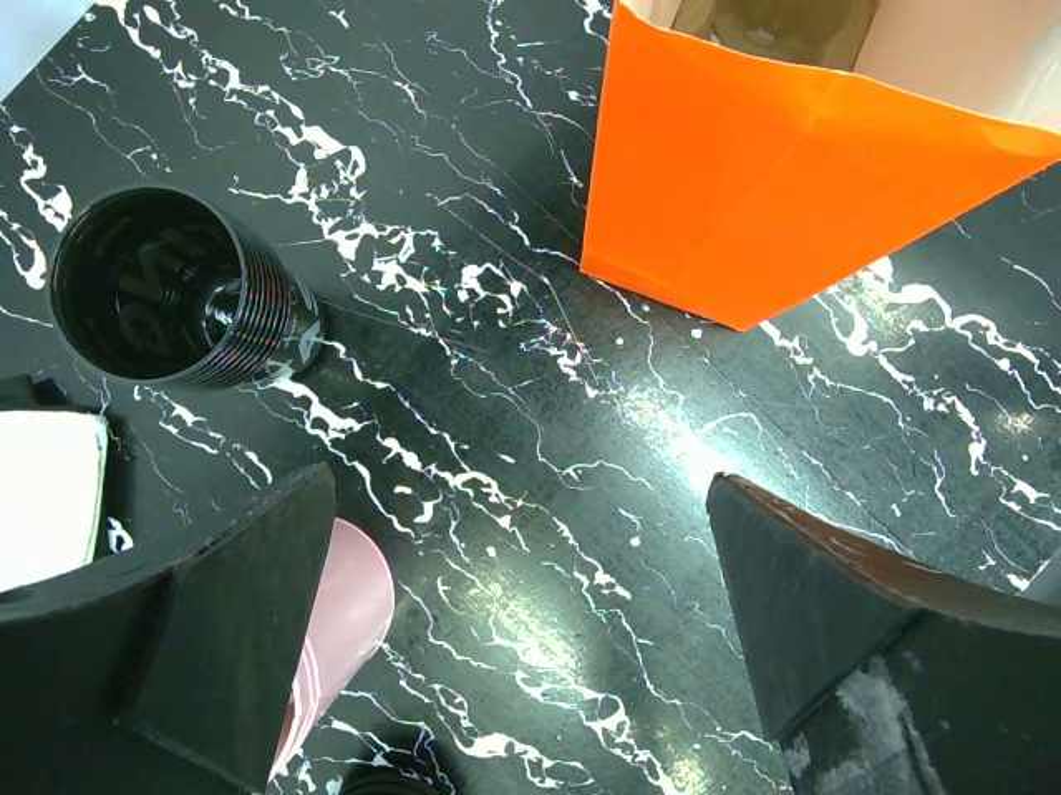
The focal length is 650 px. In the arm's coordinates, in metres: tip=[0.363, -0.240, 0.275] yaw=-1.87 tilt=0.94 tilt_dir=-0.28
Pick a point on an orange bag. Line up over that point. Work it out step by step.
Orange bag: at (753, 181)
Going straight down, the gripper lands at: (539, 466)
Offset right in the picture: about 0.069 m
Offset up in the picture: about 0.095 m
Picture right, in the arm's axes = (cos(yaw), sin(yaw)) = (cos(-1.87), sin(-1.87)) = (-0.295, -0.956)
Picture up, in the arm's axes = (-sin(yaw), cos(yaw)) = (0.956, -0.295)
Move = offset right * picture right + offset up * picture up = 0.069 * (-0.295, -0.956) + 0.095 * (0.956, -0.295) = (0.070, -0.094) m
Target = tip + move = (0.363, -0.240) + (0.070, -0.094) = (0.433, -0.334) m
Length of the move = sqrt(0.070^2 + (-0.094)^2) = 0.117 m
Lined up before moving (within 0.02 m)? 0.117 >= 0.02, so no
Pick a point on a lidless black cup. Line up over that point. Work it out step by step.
Lidless black cup: at (171, 297)
Going straight down, the gripper lands at: (539, 466)
Offset right in the picture: about -0.199 m
Offset up in the picture: about 0.090 m
Picture right, in the arm's axes = (cos(yaw), sin(yaw)) = (cos(-1.87), sin(-1.87)) = (-0.295, -0.956)
Picture up, in the arm's axes = (-sin(yaw), cos(yaw)) = (0.956, -0.295)
Move = offset right * picture right + offset up * picture up = -0.199 * (-0.295, -0.956) + 0.090 * (0.956, -0.295) = (0.145, 0.164) m
Target = tip + move = (0.363, -0.240) + (0.145, 0.164) = (0.508, -0.076) m
Length of the move = sqrt(0.145^2 + 0.164^2) = 0.219 m
Lined up before moving (within 0.02 m)? 0.219 >= 0.02, so no
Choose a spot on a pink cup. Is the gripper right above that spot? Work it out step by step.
Pink cup: at (352, 613)
Going straight down, the gripper lands at: (539, 466)
Offset right in the picture: about -0.097 m
Offset up in the picture: about -0.077 m
Picture right, in the arm's axes = (cos(yaw), sin(yaw)) = (cos(-1.87), sin(-1.87)) = (-0.295, -0.956)
Picture up, in the arm's axes = (-sin(yaw), cos(yaw)) = (0.956, -0.295)
Move = offset right * picture right + offset up * picture up = -0.097 * (-0.295, -0.956) + (-0.077) * (0.956, -0.295) = (-0.045, 0.115) m
Target = tip + move = (0.363, -0.240) + (-0.045, 0.115) = (0.318, -0.125) m
Length of the move = sqrt((-0.045)^2 + 0.115^2) = 0.123 m
Lined up (within 0.02 m)? 0.123 >= 0.02, so no
